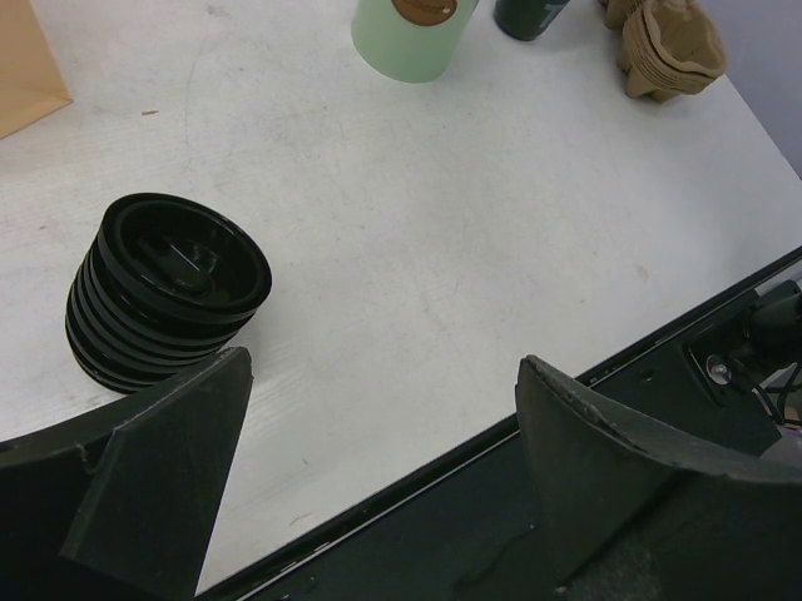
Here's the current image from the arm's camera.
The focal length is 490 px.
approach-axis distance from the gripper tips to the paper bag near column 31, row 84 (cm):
25.3
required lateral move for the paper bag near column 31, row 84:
left
